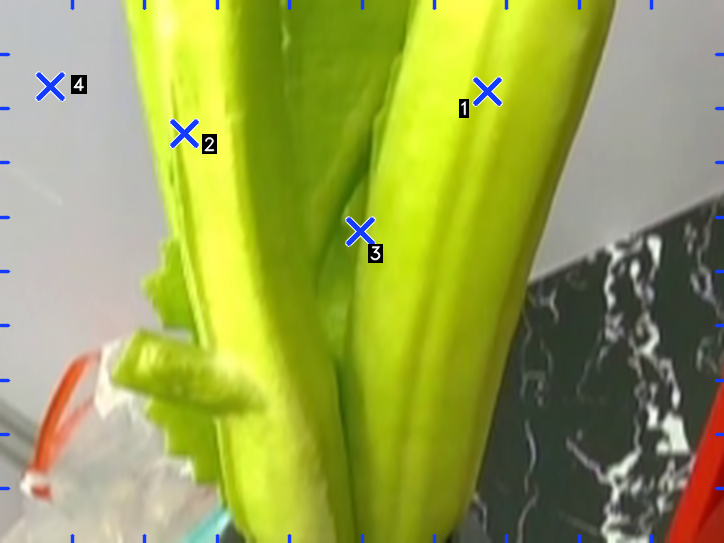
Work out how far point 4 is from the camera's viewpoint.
About 64.8cm
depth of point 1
About 9.5cm
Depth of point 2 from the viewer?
About 9.7cm
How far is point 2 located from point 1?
About 2.8cm
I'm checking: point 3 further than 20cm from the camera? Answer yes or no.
No
